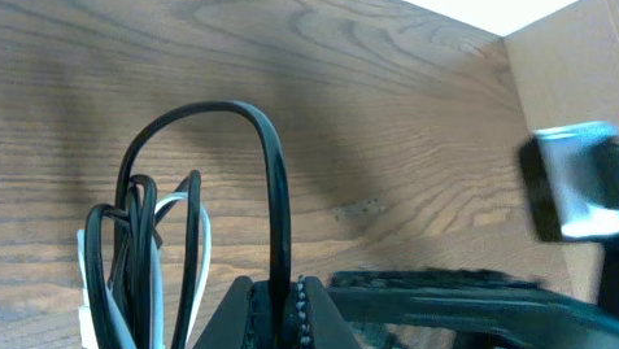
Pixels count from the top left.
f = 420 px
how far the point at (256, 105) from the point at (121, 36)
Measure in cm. 13.9 cm
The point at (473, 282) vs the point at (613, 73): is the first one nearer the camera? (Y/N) Y
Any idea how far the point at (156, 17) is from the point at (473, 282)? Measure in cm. 32.8 cm
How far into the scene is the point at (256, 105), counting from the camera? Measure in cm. 41.5 cm
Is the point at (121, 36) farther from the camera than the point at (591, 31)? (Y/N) N
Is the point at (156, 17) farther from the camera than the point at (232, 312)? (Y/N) Y
